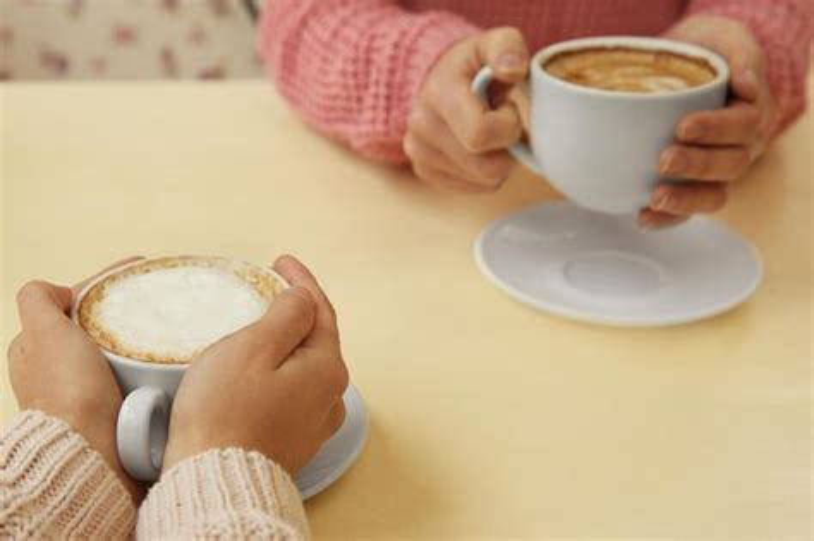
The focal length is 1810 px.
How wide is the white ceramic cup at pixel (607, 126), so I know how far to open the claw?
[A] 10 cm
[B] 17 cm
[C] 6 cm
A
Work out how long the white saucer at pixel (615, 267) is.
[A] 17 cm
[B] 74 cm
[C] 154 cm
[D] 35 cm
A
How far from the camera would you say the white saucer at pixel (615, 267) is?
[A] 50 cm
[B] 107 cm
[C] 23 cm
B
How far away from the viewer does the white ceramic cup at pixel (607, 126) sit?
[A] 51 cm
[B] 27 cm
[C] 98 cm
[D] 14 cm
C
